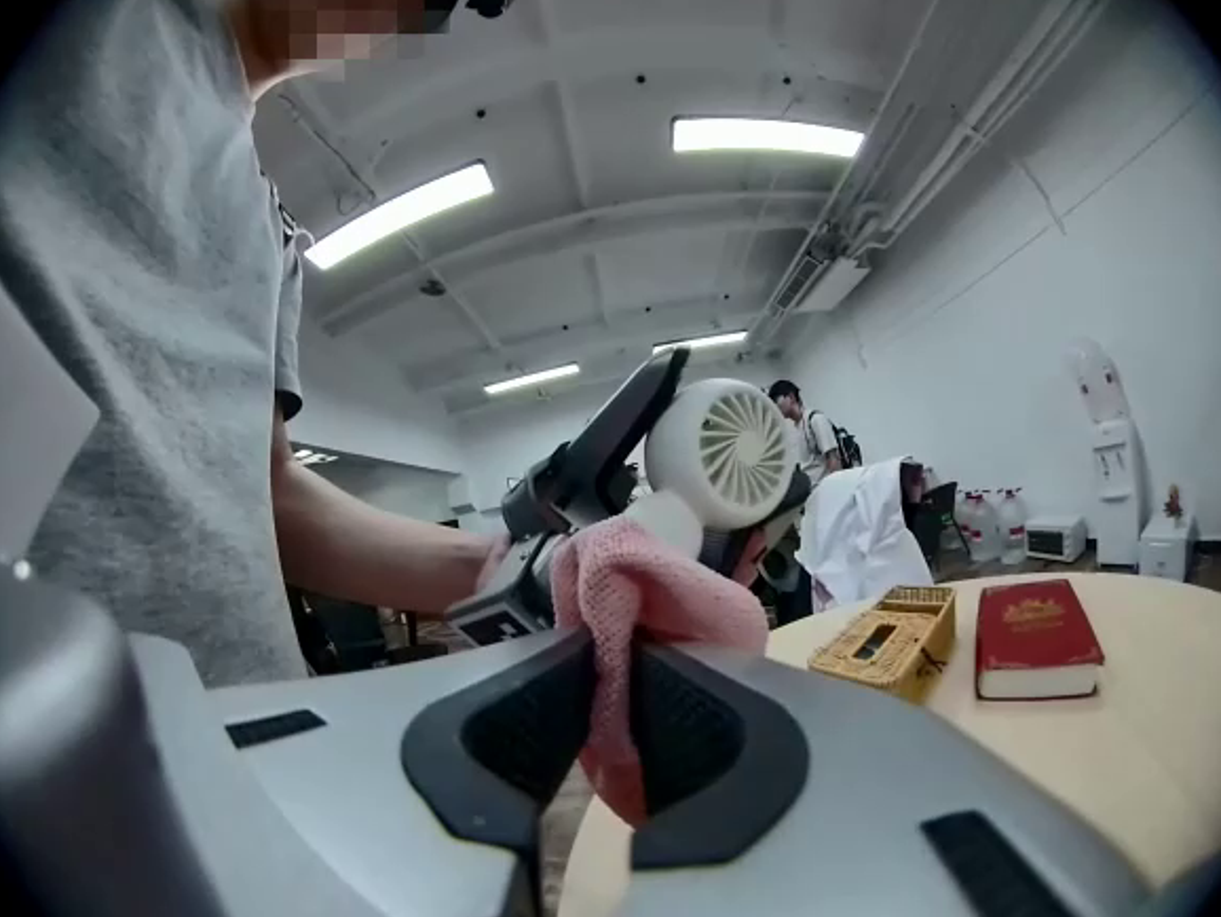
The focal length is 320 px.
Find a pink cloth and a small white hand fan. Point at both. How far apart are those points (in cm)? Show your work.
Pink cloth: pixel (641, 607), depth ≈ 9.9 cm
Small white hand fan: pixel (731, 453), depth ≈ 13.4 cm
Gap in the image plane ≈ 6.7 cm
Depth gap = 13.4 - 9.9 = 3.5 cm
Total distance = √(gap in the image plane² + depth gap²) = √(6.7² + 3.5²) = 7.6 cm
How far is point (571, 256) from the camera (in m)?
2.738
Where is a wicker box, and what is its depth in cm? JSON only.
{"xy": [894, 641], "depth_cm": 31.7}
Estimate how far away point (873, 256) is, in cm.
247.0
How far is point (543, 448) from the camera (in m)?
4.945
